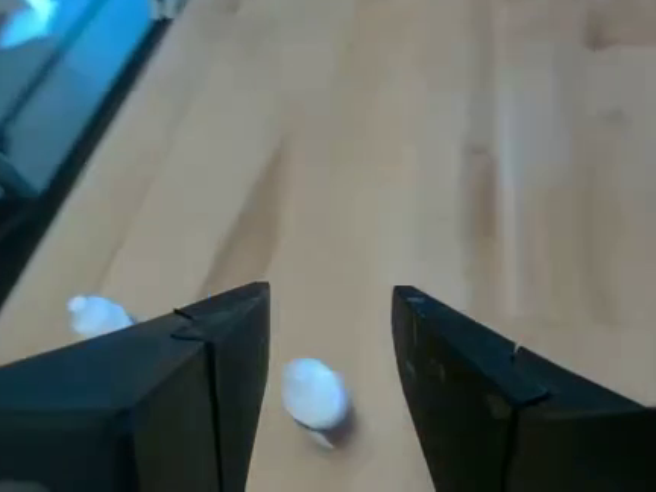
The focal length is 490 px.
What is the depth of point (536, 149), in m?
0.22
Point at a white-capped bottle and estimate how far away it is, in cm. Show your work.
Location: (313, 395)
Edge pixels: (297, 422), (341, 378)
Apparent span = √((341 − 297)² + (422 − 378)²) = 62 px
Real span ≈ 1.8 cm
Depth = focal length × real span ÷ apparent span = 490 × 1.8 ÷ 62 = 14.2 cm
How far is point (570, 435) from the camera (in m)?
0.05
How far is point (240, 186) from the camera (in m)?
0.25
